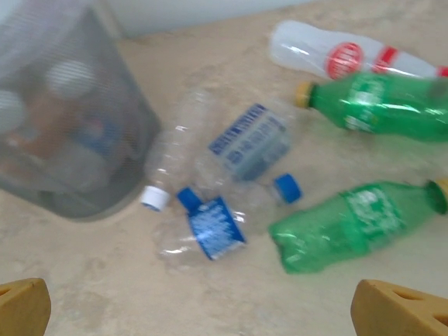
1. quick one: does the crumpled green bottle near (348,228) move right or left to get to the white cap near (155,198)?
left
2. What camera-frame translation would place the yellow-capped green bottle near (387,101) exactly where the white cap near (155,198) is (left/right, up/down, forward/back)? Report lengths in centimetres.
left 23.1 cm, then down 9.7 cm, then forward 6.0 cm
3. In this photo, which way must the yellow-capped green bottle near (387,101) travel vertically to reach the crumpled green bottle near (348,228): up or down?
down
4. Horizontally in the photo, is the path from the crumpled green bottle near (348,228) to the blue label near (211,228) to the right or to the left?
left
